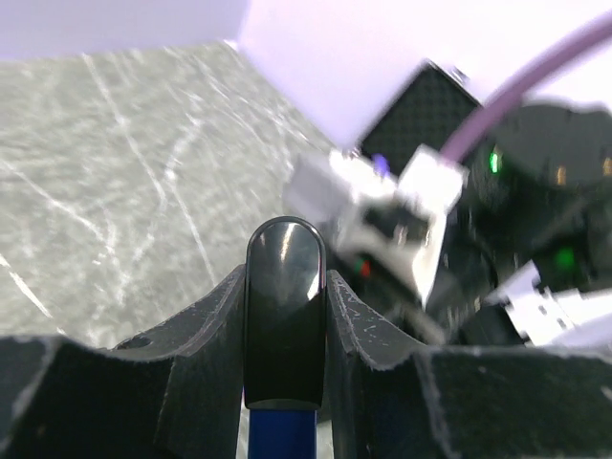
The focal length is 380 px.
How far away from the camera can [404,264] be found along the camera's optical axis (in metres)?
0.167

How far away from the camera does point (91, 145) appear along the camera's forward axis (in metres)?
0.509

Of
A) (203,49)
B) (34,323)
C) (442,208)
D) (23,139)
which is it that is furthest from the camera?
(203,49)

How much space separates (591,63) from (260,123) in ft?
1.748

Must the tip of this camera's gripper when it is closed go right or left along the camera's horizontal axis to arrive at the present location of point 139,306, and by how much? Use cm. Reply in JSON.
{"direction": "left", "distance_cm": 17.8}

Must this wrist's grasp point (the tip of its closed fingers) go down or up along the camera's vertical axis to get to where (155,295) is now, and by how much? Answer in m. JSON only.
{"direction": "down", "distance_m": 0.055}

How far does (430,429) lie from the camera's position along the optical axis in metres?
0.031

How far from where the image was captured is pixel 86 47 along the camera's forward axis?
60.6 centimetres

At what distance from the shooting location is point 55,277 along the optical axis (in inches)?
15.40

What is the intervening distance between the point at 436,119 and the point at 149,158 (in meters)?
0.482

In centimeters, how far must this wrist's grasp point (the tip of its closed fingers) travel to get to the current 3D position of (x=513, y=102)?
13.3

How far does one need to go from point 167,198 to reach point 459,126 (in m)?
0.493

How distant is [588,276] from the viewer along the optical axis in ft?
0.701

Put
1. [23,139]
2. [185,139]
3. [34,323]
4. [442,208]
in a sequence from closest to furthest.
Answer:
[442,208] → [34,323] → [23,139] → [185,139]

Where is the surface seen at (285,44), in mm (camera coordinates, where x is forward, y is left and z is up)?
(802, 42, 404)

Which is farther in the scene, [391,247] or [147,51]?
[147,51]

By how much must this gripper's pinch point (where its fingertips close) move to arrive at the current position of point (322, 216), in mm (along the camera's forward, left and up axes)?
(1, -13, 24)

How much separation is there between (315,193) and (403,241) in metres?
0.040

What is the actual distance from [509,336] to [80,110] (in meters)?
0.655

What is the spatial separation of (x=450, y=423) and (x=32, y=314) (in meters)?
0.439

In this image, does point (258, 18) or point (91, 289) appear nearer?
point (91, 289)

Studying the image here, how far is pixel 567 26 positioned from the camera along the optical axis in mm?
532

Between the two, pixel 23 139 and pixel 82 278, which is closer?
pixel 82 278

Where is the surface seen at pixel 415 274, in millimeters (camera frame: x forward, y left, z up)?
(166, -49, -19)

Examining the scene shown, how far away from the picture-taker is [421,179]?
5.31 inches

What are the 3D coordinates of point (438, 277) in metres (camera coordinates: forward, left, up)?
(0.202, -0.072, -0.025)

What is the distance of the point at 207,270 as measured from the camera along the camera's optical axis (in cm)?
48.0
